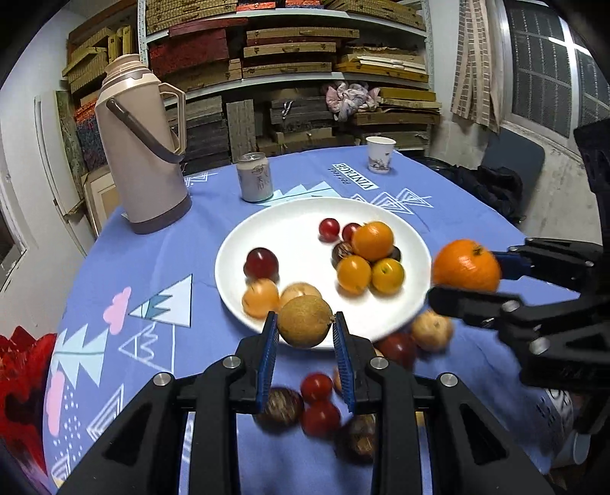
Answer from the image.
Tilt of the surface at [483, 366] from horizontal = 0 degrees
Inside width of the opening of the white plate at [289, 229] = 9.9 inches
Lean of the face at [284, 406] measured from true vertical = 85 degrees
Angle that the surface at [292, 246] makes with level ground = 3 degrees
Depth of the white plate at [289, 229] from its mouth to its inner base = 1.3 inches
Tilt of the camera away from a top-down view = 51 degrees
